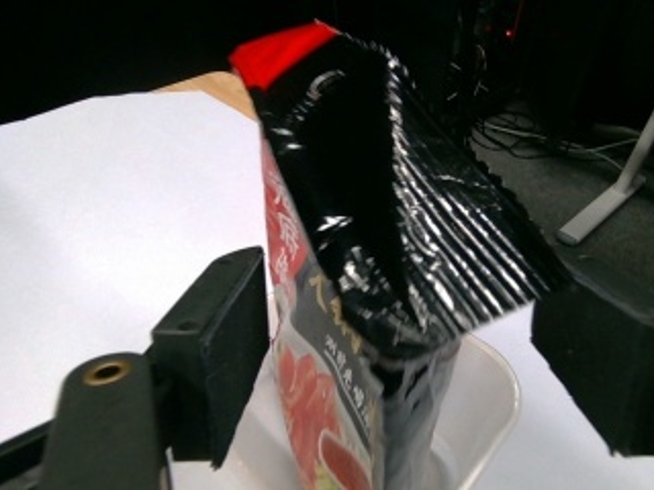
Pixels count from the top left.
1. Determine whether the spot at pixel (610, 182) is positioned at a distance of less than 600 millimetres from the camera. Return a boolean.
False
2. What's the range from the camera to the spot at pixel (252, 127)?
20 inches.
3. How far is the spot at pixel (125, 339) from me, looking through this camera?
12 inches.
